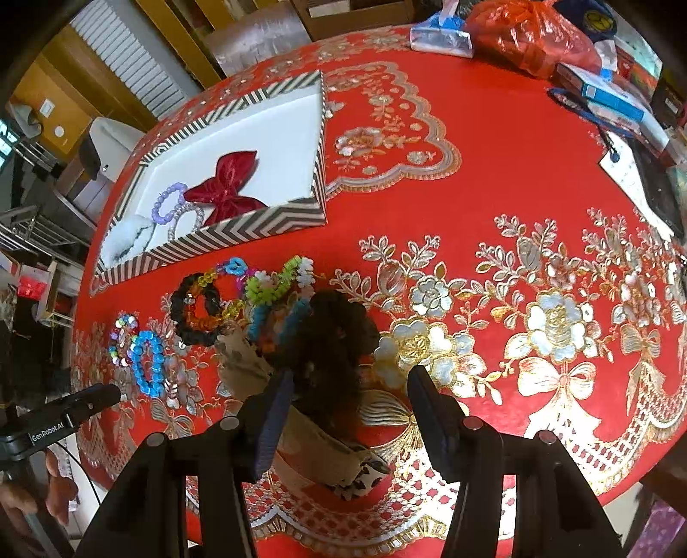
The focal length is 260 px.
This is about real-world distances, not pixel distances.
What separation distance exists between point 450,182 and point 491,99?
16.5 centimetres

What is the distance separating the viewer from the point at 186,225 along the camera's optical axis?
0.788 ft

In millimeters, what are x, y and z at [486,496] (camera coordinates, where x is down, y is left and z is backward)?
(46, -33, -43)

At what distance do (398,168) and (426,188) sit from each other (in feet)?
0.10

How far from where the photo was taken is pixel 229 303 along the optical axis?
7.78 inches

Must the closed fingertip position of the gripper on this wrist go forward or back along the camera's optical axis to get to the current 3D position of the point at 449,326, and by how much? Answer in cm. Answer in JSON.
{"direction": "forward", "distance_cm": 2.5}

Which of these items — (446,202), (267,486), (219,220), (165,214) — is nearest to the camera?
(267,486)

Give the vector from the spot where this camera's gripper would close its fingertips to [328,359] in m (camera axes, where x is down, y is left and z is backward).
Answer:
(-0.004, 0.011, -0.018)

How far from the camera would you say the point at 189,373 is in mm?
190

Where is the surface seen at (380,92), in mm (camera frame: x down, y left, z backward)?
(-251, -40, -239)

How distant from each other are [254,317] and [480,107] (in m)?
0.31

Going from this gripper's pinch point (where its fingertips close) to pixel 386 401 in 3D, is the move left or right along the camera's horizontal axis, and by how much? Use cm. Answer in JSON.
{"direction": "right", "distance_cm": 2.3}

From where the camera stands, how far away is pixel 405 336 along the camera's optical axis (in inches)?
6.29

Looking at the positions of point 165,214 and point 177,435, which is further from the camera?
point 165,214

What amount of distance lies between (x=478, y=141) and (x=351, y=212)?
0.14 m

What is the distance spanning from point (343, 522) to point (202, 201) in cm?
29.1

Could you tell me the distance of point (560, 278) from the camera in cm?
14.1

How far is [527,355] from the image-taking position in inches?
5.36

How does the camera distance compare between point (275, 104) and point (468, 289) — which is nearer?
point (468, 289)

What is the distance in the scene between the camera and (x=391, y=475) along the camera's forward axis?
0.14 meters

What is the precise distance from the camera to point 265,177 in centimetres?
22.8

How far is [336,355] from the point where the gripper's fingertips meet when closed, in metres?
0.02

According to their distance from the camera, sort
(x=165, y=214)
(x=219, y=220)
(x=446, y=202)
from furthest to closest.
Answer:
(x=165, y=214) > (x=219, y=220) > (x=446, y=202)

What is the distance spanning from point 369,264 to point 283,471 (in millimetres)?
157

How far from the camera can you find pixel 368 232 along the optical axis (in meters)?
0.19

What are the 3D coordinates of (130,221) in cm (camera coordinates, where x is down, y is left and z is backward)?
(-9.9, 26.1, -23.0)

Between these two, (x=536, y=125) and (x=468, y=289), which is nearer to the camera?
(x=468, y=289)
